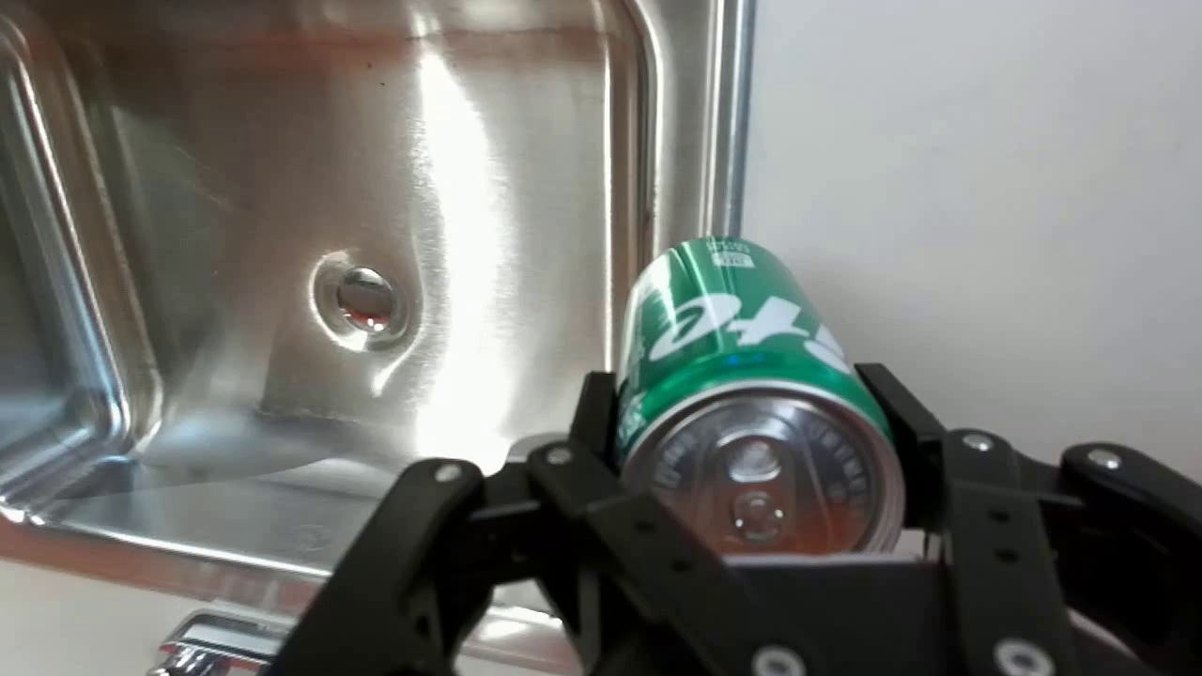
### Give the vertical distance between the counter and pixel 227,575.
0.0 centimeters.

